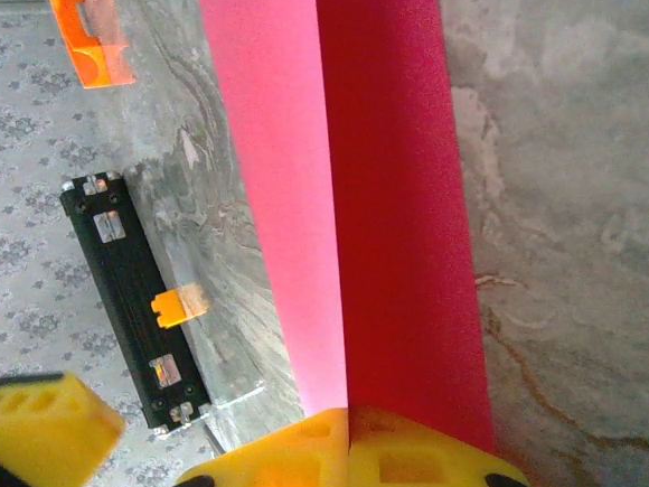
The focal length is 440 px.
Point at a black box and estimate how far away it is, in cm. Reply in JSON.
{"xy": [132, 297], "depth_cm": 47.4}
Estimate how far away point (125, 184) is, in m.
0.489
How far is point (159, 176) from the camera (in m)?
0.290
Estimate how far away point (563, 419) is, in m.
0.066
